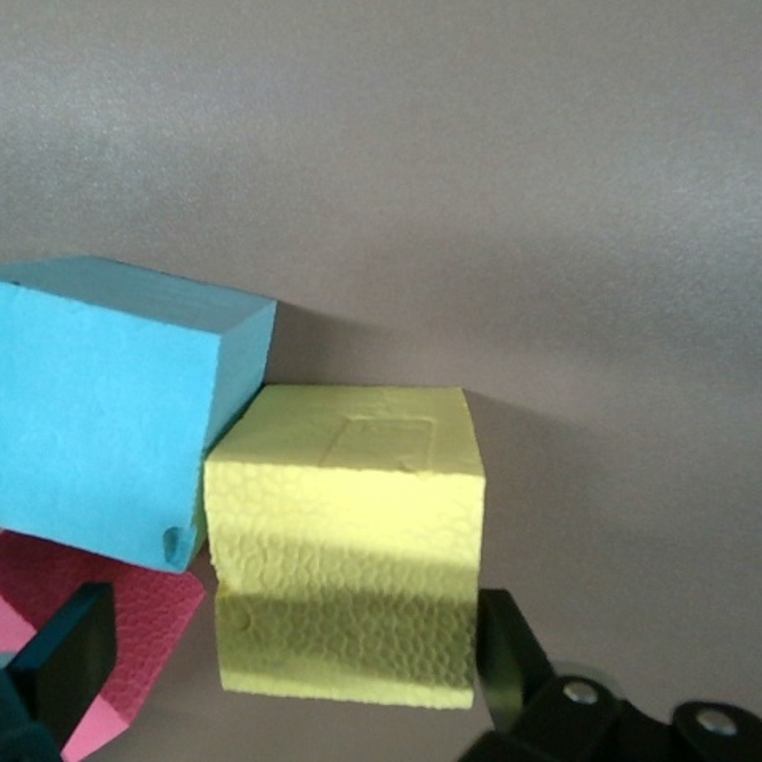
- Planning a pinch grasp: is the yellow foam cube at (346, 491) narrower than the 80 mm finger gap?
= Yes
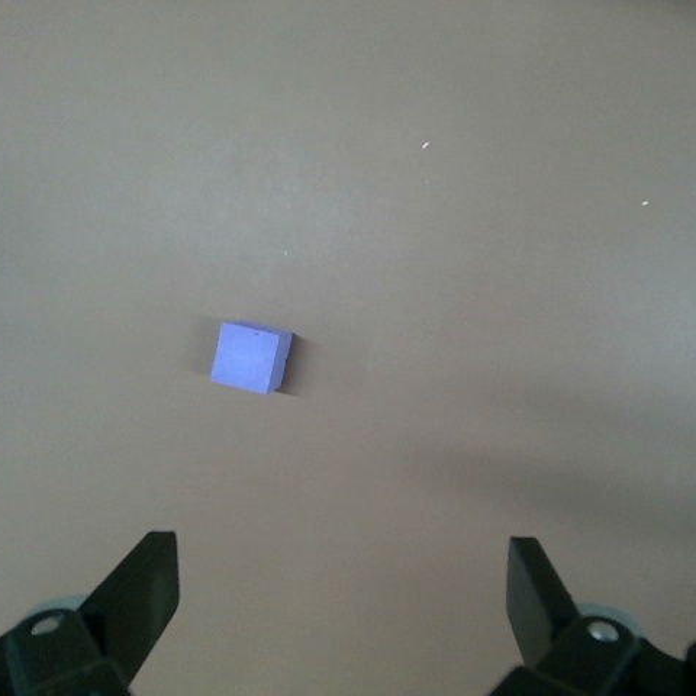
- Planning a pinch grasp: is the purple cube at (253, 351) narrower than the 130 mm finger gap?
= Yes
